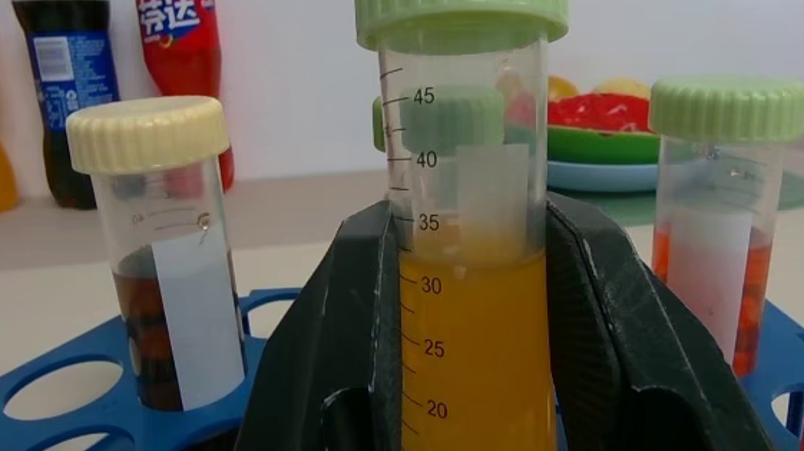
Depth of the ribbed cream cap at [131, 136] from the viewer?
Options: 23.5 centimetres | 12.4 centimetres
12.4 centimetres

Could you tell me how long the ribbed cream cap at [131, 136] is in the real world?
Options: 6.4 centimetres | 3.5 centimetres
3.5 centimetres

